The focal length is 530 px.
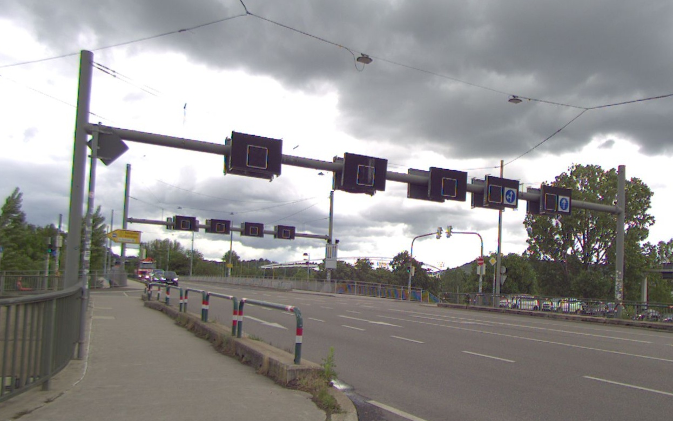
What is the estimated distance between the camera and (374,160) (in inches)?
825

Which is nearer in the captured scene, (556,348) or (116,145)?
(116,145)

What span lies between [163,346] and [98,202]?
3663 cm

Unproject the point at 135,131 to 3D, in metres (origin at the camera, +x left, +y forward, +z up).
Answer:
(6.41, 17.87, 2.42)

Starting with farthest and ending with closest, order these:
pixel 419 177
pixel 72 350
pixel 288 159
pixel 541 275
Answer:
pixel 541 275 → pixel 419 177 → pixel 288 159 → pixel 72 350

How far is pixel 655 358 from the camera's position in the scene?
366 inches

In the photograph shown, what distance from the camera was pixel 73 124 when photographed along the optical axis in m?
17.1

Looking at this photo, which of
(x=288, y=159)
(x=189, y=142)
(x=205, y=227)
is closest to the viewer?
(x=189, y=142)

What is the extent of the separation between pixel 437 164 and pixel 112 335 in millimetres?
15042

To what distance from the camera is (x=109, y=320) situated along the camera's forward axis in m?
12.8

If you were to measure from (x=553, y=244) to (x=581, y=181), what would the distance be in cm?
908

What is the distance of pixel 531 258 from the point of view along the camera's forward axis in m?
74.5

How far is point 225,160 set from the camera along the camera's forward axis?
19436mm

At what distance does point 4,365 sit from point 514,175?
27469mm

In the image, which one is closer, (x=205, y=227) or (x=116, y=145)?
(x=116, y=145)

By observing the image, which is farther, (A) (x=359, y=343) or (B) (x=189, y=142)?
(B) (x=189, y=142)

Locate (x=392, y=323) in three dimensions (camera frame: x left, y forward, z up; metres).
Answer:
(-1.63, 14.94, -3.12)

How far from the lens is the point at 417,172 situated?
2207 centimetres

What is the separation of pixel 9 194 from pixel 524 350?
40.5m

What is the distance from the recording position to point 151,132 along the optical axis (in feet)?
59.0

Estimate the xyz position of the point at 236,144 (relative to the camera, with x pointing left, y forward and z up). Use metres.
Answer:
(3.40, 18.75, 2.14)

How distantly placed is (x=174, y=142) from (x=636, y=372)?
15.3m

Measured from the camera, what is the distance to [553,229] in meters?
66.8
